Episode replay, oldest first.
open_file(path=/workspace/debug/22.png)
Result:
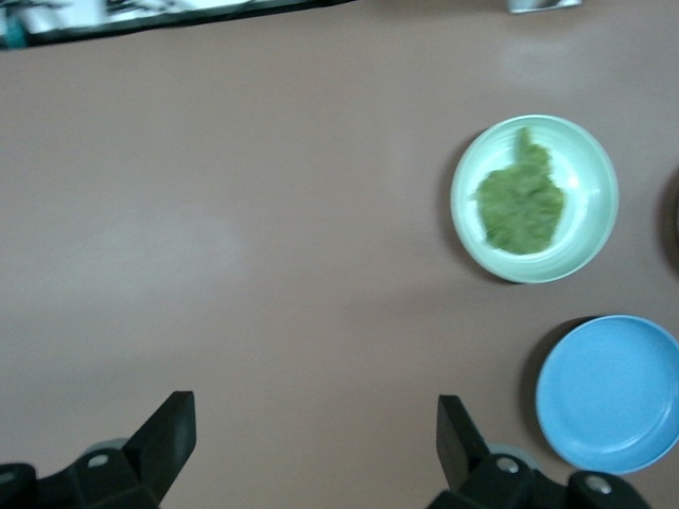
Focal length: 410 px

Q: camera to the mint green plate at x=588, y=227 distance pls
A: around 498 millimeters
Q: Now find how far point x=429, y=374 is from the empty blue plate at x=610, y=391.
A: around 230 millimeters
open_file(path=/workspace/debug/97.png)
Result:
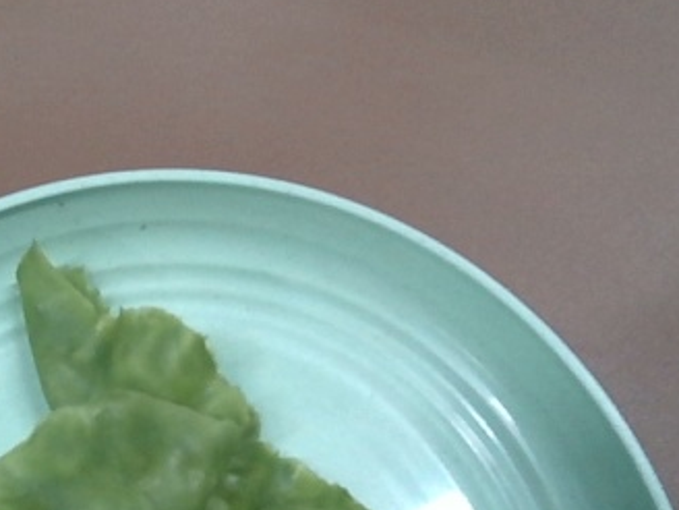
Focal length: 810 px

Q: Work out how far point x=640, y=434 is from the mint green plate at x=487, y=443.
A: around 50 millimeters
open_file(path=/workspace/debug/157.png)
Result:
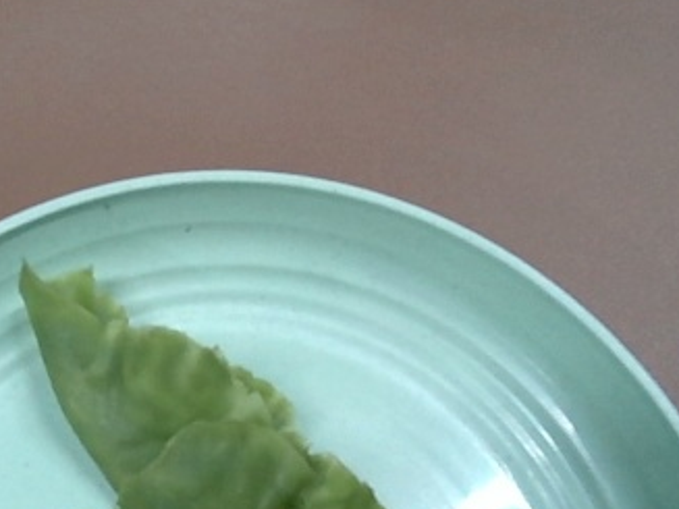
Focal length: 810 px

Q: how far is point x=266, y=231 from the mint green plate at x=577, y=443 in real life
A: around 83 millimeters
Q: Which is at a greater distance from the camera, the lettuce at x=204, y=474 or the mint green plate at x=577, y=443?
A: the mint green plate
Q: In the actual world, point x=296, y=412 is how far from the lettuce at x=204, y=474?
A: around 34 millimeters
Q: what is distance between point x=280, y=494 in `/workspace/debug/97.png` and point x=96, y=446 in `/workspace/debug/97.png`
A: around 39 millimeters
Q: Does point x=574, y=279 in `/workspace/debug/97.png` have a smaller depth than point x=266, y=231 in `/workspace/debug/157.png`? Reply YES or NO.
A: NO
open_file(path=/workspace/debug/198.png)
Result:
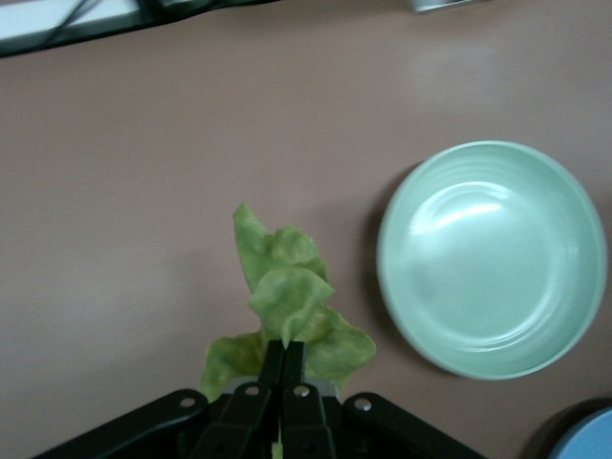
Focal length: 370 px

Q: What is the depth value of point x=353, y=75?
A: around 330 millimeters
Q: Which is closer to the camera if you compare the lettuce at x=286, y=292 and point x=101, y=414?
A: the lettuce at x=286, y=292
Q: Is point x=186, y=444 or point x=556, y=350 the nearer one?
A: point x=186, y=444
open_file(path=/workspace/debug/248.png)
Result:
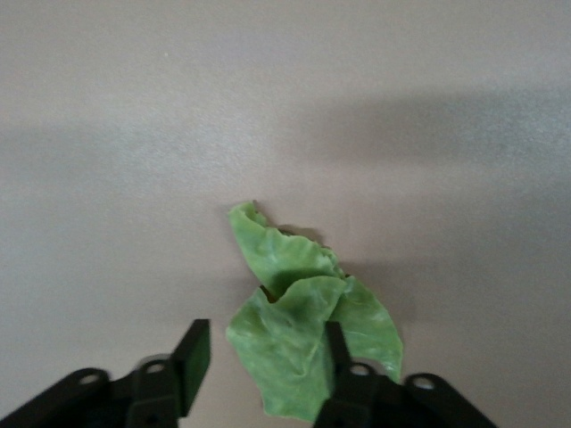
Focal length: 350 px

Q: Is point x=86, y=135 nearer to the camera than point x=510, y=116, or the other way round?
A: point x=510, y=116
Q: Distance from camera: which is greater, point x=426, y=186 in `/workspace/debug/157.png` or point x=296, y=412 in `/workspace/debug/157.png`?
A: point x=426, y=186 in `/workspace/debug/157.png`
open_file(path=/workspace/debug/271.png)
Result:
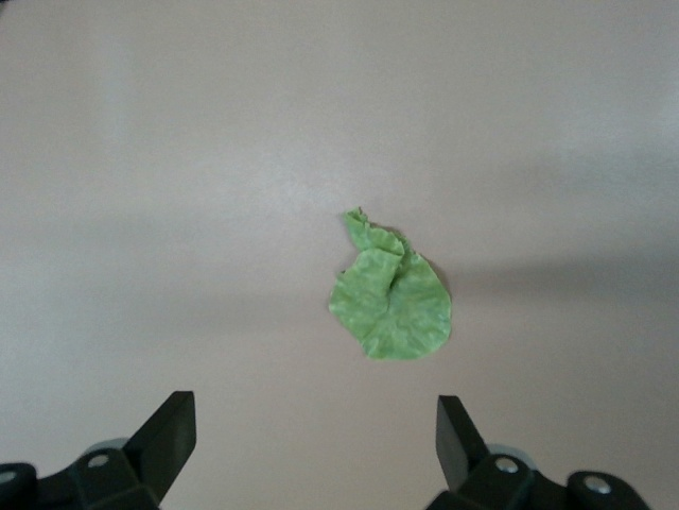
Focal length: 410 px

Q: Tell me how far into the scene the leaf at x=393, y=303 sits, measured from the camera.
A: around 383 millimeters
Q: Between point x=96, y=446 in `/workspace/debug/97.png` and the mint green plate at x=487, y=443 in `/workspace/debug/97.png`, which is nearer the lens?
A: point x=96, y=446 in `/workspace/debug/97.png`
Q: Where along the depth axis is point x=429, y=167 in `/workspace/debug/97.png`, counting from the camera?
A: around 240 millimeters
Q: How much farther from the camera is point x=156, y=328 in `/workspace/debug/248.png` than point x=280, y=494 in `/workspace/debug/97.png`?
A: 57 millimeters
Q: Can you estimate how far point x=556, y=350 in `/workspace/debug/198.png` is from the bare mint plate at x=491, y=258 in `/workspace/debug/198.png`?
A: around 89 millimeters
